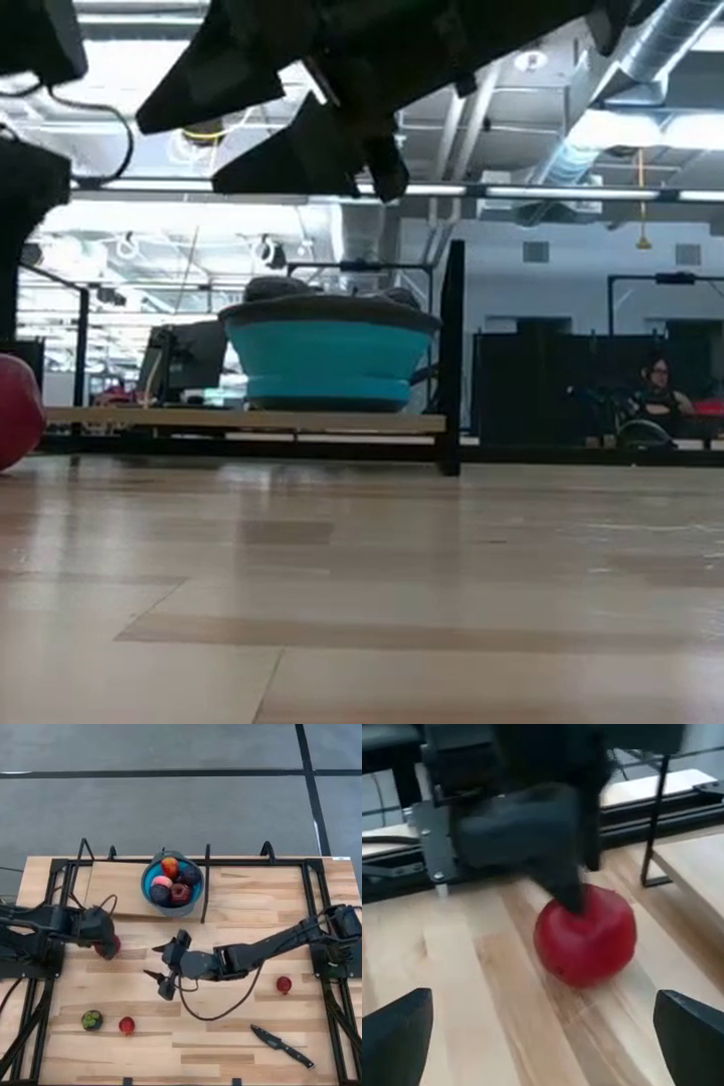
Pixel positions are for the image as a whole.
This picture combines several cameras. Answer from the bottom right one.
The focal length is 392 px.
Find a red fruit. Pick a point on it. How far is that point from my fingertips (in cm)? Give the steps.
Where the fingertips would meet: pixel (547, 1006), depth ≈ 10.9 cm
Red fruit: pixel (586, 936), depth ≈ 28.4 cm
Forward = object depth - fingertip depth = 28.4 - 10.9 = 17.5 cm
Right of the fingertips ≈ 4.5 cm
Down from the fingertips ≈ -2.1 cm
Distance = √(forward² + right² + down²) = √(17.5² + 4.5² + (-2.1)²) = 18.2 cm
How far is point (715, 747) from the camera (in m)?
3.015
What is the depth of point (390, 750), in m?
0.694
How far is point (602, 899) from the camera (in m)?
0.294
